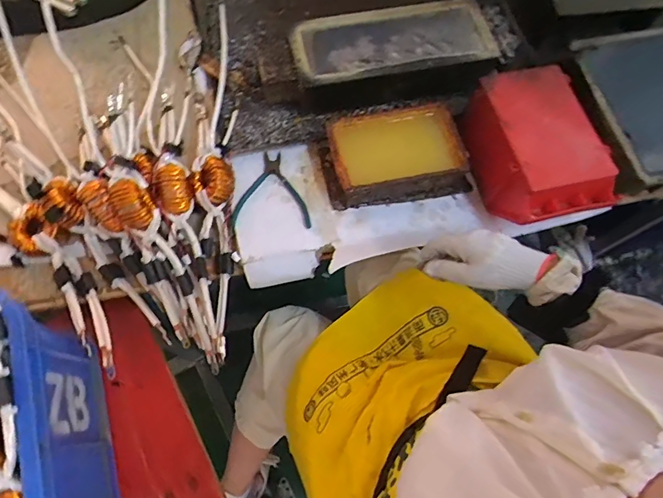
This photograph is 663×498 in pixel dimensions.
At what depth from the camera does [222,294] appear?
0.646 m

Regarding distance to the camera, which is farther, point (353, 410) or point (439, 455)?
point (353, 410)

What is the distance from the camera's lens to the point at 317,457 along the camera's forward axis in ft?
1.876

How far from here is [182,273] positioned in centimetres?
61.5

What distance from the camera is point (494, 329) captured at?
0.625 metres

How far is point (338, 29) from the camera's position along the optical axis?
0.704m

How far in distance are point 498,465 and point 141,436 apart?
55.1 cm

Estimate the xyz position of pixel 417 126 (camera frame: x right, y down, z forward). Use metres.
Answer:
(0.137, -0.195, 0.669)

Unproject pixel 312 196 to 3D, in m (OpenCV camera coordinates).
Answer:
(-0.031, -0.087, 0.695)

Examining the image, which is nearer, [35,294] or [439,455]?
[439,455]

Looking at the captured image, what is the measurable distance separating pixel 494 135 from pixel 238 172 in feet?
1.335

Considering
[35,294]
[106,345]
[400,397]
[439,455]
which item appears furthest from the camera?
[35,294]

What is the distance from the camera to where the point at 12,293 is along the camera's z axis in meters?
0.651

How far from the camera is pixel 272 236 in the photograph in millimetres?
658

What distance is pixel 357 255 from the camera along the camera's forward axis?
0.644 meters

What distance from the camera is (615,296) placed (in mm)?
435

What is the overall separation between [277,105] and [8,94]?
0.486m

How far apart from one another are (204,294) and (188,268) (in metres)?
0.052

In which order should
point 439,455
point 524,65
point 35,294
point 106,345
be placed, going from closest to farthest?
point 439,455 < point 106,345 < point 35,294 < point 524,65

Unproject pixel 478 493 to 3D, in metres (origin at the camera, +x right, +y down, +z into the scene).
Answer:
(0.083, 0.139, 0.240)

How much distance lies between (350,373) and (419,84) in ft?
1.690

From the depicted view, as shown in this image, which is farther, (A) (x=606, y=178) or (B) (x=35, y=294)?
(B) (x=35, y=294)

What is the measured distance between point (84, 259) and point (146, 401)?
0.243 metres
